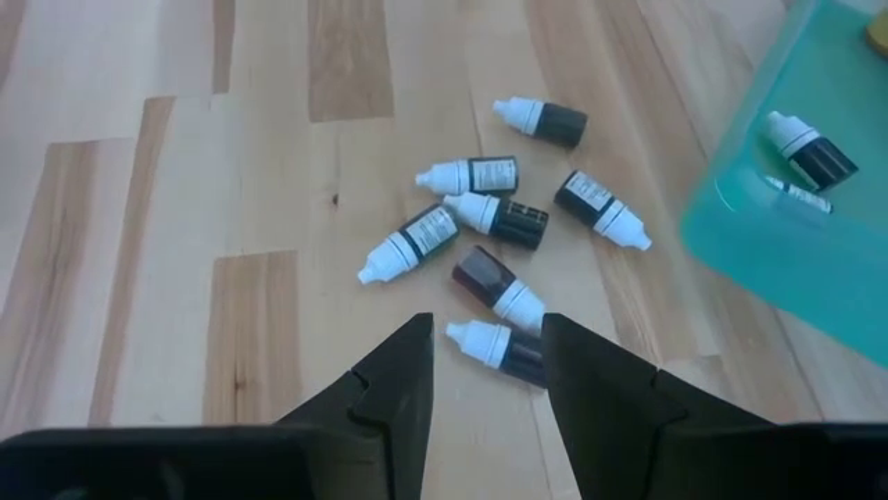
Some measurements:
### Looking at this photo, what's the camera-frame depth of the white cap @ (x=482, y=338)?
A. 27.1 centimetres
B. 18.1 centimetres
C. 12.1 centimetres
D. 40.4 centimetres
B

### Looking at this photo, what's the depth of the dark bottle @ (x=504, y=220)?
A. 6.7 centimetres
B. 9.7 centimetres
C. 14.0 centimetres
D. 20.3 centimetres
D

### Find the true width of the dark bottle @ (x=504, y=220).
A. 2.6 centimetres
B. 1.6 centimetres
B

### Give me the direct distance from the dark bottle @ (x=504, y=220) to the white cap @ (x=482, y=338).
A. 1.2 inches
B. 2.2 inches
B

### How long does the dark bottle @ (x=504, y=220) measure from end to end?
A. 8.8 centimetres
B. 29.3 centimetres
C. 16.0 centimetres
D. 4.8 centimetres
D

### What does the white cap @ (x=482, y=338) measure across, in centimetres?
1.4 centimetres

